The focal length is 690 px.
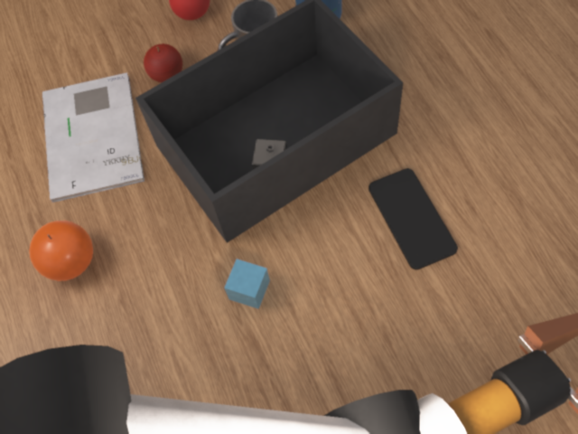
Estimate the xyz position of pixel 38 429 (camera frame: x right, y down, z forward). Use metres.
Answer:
(-0.162, 0.138, 0.447)

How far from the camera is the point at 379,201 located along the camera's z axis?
3.157 ft

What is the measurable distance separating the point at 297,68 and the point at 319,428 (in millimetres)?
660

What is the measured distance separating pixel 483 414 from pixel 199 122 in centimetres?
61.2

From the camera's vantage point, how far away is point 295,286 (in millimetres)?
922

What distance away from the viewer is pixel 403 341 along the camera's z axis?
0.88 metres

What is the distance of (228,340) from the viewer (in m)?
0.90

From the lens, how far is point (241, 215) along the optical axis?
924 mm

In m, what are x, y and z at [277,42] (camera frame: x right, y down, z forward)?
(-0.017, -0.255, 1.014)

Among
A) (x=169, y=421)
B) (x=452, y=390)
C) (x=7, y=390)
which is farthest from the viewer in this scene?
(x=452, y=390)

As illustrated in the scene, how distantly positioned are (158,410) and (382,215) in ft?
1.73

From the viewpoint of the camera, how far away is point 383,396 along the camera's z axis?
1.984ft

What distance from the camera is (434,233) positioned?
93.4 centimetres

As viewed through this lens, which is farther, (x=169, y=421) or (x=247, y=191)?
(x=247, y=191)

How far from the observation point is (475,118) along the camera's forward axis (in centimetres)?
102.3

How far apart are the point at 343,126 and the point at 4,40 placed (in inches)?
24.85

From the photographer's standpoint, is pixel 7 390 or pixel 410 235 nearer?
pixel 7 390
